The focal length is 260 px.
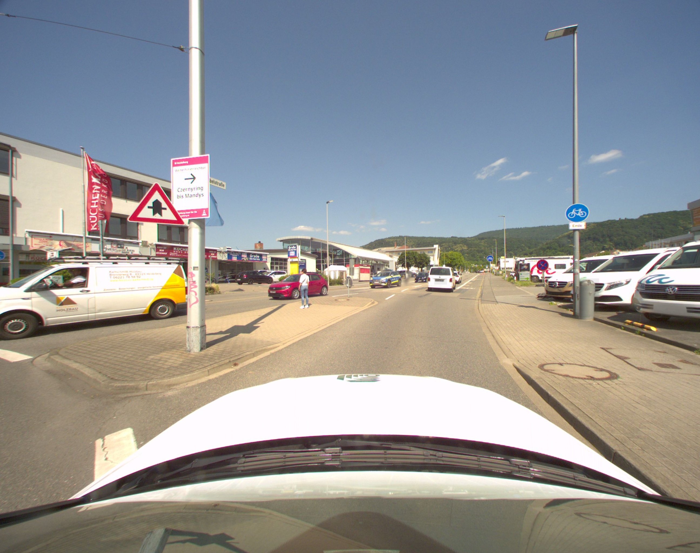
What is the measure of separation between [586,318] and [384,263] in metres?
58.1

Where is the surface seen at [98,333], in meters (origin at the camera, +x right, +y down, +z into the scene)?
(-6.98, 1.56, 7.12)

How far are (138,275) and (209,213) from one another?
221 inches

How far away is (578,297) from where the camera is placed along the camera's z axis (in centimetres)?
804

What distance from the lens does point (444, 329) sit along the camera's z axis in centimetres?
708

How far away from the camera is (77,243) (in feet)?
63.9

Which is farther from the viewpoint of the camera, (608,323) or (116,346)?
(608,323)

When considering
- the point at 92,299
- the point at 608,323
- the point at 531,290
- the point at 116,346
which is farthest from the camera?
the point at 531,290

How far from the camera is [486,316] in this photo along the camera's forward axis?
9.11 metres

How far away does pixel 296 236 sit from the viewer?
202 feet

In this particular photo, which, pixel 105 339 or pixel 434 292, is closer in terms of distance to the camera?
pixel 105 339

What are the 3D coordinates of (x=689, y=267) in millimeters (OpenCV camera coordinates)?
(7419, -171, 5805)

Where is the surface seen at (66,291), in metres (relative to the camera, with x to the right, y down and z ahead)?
(-7.89, 0.45, 7.17)

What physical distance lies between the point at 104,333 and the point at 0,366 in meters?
2.46

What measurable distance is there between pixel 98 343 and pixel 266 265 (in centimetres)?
3380

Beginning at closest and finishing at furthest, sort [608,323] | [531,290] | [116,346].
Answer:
[116,346] < [608,323] < [531,290]

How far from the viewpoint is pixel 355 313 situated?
9.77 m

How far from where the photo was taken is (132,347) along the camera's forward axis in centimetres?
510

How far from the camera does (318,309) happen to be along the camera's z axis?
1054cm

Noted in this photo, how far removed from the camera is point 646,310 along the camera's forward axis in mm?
6160

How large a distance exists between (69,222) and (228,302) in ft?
62.3

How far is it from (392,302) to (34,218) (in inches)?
1057

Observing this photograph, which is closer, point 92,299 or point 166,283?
point 92,299
